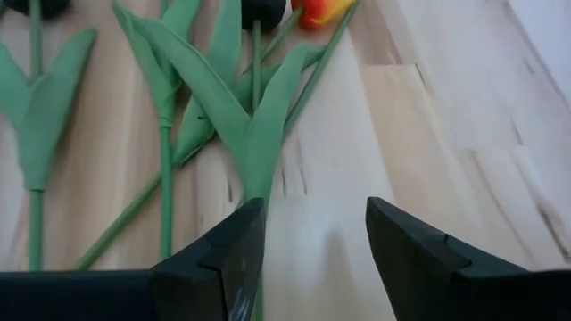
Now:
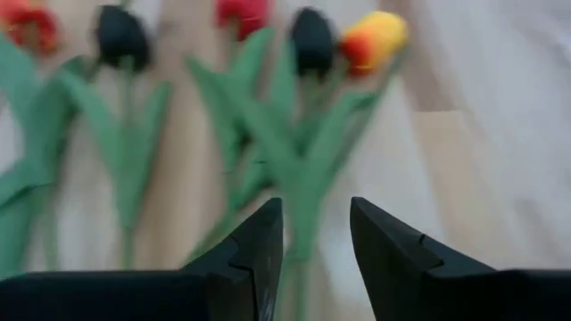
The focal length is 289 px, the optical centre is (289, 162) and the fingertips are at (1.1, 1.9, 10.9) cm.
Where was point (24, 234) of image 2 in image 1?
out of view
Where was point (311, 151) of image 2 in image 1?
[259, 106]
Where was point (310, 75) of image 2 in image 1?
[256, 28]
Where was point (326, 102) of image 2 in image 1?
[275, 57]
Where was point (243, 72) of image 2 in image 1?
[180, 20]
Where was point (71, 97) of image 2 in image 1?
out of view
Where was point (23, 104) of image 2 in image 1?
out of view
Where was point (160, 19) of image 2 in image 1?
out of view
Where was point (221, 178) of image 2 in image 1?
[154, 133]
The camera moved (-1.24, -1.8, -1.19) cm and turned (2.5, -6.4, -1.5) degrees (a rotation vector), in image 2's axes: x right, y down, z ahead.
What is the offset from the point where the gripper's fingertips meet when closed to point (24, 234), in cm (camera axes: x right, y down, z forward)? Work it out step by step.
Match in image 1: out of view, so can't triangulate
Depth: about 14.0 cm
Right of the camera: about -13.0 cm
Down from the camera: about 3.6 cm
Offset = (right, down, depth) - fingertips = (-13.0, 3.6, 14.0) - (1.1, 1.9, 10.9) = (-14.1, 1.7, 3.1) cm
Would closing now pinch that exact spot? no
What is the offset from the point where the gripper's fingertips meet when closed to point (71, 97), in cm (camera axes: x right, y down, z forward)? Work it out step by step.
Match in image 1: out of view, so can't triangulate
Depth: about 17.1 cm
Right of the camera: about -13.1 cm
Down from the camera: about -3.9 cm
Offset = (right, down, depth) - fingertips = (-13.1, -3.9, 17.1) - (1.1, 1.9, 10.9) = (-14.2, -5.8, 6.2) cm
Would closing now pinch that exact spot? no
